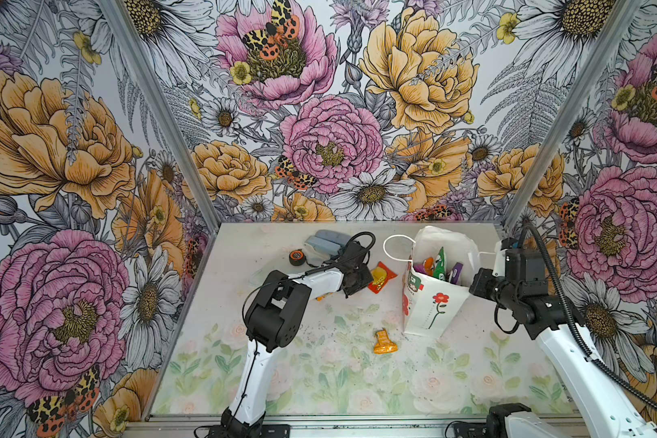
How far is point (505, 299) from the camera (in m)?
0.61
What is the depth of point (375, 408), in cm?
80.9
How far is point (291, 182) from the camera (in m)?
1.11
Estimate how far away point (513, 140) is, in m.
1.01
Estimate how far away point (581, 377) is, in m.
0.45
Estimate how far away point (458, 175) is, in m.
1.11
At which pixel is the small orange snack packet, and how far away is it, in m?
(383, 345), 0.900 m
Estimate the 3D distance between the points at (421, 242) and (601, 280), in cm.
48.7
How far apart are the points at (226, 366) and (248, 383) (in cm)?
29.4
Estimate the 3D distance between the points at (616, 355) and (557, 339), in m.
0.48
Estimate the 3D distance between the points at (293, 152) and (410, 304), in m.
0.62
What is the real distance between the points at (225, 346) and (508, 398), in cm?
80.4
